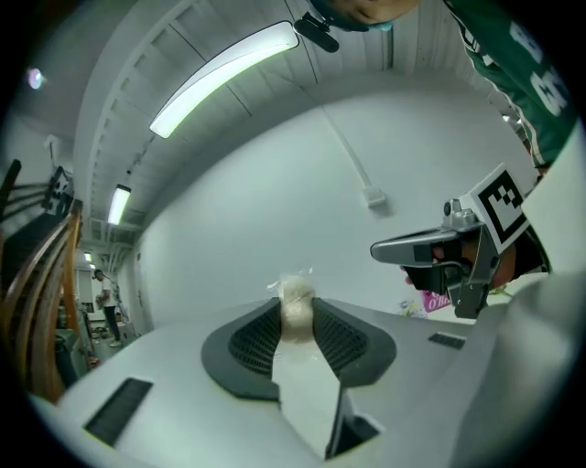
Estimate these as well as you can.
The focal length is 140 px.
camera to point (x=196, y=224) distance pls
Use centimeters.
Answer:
roughly 104.3 cm
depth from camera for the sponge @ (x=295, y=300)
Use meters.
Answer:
roughly 0.107 m
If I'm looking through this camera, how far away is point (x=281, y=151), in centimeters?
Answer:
roughly 83.7 cm
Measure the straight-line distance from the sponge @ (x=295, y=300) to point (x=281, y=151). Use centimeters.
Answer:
roughly 94.8 cm
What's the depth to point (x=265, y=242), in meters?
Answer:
roughly 0.764 m
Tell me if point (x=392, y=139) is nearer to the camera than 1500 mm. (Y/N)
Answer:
Y
